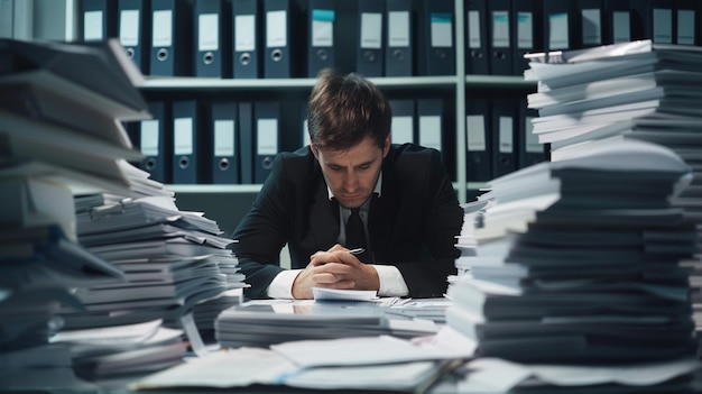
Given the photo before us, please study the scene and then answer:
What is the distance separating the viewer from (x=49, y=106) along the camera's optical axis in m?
0.68

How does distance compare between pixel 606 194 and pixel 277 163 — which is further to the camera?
pixel 277 163

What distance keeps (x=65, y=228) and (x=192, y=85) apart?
90.2 inches

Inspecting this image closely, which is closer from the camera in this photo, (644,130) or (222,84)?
(644,130)

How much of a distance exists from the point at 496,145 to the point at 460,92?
0.25 metres

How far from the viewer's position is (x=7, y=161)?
0.65m

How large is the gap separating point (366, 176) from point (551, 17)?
3.95 ft

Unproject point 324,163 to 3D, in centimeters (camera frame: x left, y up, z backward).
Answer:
(8, 10, -222)

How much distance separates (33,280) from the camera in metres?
0.64

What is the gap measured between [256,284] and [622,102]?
4.05 feet

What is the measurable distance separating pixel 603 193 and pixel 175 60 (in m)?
2.55

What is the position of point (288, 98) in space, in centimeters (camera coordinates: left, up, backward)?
(28, 44, -329)

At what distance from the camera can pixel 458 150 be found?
290 centimetres

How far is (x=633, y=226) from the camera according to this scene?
2.27ft

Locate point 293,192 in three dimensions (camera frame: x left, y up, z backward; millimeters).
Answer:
(196, 15, -2482)

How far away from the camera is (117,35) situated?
300 centimetres

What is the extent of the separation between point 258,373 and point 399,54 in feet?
7.97

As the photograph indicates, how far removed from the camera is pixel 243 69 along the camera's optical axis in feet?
9.73

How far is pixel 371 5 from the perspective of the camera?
2.95 metres

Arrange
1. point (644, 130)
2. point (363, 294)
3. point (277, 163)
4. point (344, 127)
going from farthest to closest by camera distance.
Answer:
point (277, 163), point (344, 127), point (363, 294), point (644, 130)

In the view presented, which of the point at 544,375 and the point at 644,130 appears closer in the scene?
the point at 544,375

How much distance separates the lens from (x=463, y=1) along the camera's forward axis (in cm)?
293

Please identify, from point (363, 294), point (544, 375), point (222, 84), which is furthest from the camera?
point (222, 84)
